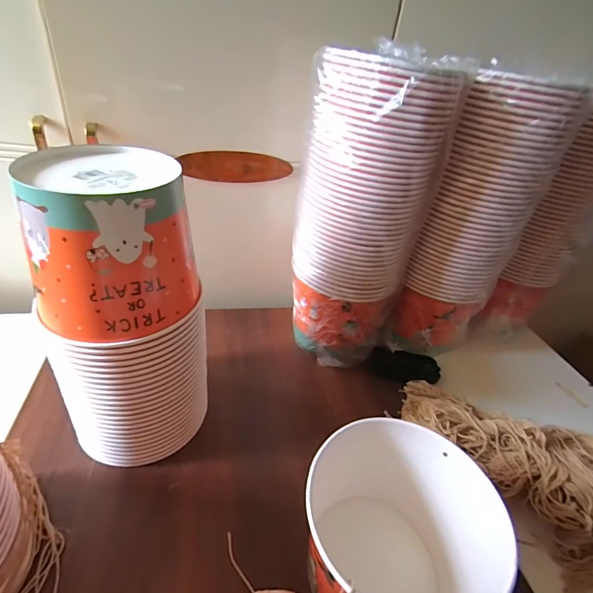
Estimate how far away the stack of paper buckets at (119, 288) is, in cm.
39.4
